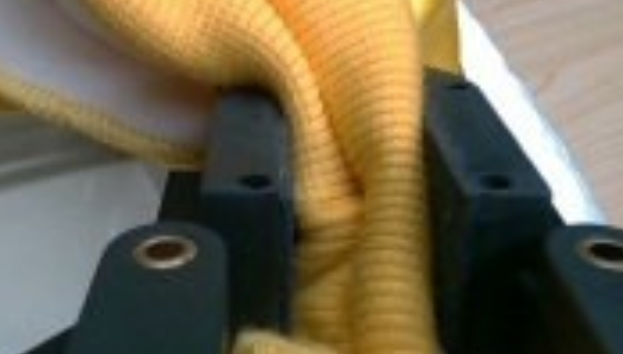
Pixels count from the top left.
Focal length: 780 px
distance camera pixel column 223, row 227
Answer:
Maybe 7.8 cm.
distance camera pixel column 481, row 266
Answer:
Maybe 8.0 cm.
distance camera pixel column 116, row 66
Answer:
Maybe 10.9 cm.
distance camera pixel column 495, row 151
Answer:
Maybe 8.6 cm.
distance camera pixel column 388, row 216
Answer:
Maybe 8.9 cm.
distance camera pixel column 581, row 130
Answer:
Maybe 42.8 cm.
